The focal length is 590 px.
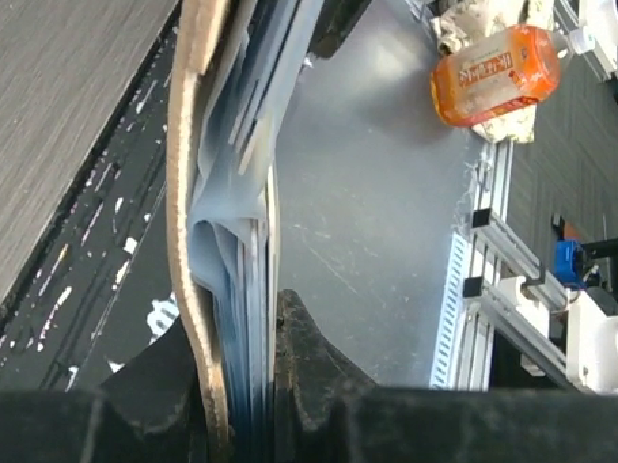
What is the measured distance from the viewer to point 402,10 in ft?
2.792

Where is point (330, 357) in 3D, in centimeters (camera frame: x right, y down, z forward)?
(0.3, 2.1, 9.9)

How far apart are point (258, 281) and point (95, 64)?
438mm

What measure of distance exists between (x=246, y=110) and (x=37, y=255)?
14.73 inches

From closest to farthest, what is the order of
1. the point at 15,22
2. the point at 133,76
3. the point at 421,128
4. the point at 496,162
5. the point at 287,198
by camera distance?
the point at 15,22 < the point at 133,76 < the point at 287,198 < the point at 421,128 < the point at 496,162

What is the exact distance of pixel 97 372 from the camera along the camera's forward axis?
0.413 meters

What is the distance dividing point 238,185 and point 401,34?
0.806 meters

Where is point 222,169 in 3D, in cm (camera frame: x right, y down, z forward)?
(-1.2, -0.9, 8.2)

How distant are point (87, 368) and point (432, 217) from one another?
1.677 ft

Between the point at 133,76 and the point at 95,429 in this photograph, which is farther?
the point at 133,76

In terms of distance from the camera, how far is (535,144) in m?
3.399

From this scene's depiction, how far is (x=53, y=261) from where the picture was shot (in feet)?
1.341

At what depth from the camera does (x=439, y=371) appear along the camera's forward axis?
2.394 ft

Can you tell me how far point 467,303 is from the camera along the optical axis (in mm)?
803

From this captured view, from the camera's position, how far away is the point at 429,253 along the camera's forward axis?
2.521 ft

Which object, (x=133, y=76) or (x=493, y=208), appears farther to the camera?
(x=493, y=208)

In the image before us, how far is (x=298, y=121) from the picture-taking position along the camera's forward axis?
0.636 m

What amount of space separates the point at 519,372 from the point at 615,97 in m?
4.629

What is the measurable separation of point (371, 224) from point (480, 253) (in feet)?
0.801

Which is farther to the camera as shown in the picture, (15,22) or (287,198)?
(287,198)

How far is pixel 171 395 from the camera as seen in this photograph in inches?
3.13

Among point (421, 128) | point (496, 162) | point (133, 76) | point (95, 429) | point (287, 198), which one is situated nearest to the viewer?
point (95, 429)

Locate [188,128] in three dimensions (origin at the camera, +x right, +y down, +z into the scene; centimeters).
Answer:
(-1.6, -1.4, 7.6)
